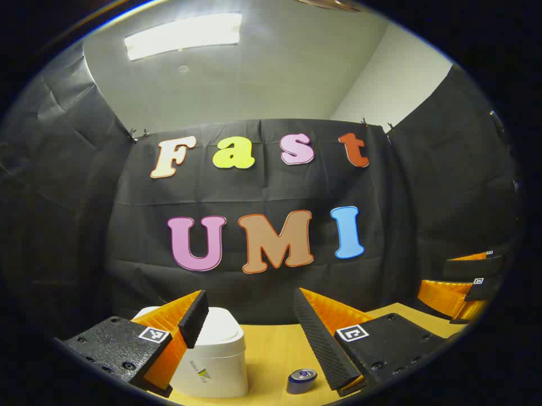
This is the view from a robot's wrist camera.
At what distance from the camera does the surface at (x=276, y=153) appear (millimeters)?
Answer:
926mm
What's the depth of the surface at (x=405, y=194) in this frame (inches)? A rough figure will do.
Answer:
28in
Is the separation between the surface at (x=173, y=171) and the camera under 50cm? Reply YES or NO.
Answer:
NO
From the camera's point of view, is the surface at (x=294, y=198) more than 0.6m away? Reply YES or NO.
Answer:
YES
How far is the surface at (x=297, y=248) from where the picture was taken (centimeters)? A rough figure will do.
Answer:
77cm
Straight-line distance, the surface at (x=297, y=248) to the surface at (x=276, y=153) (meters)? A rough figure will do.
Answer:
0.56m
